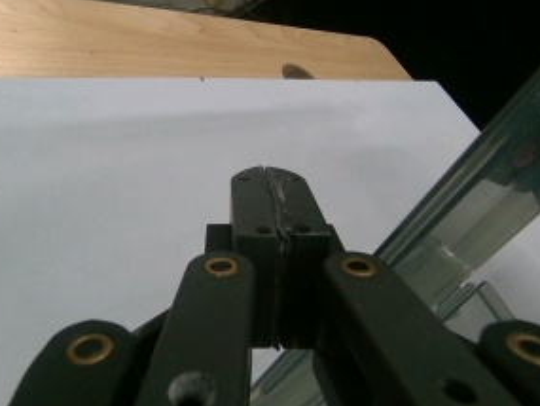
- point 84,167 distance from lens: 18.7 centimeters
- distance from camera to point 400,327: 6.2 centimeters
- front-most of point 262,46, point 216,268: Point 216,268
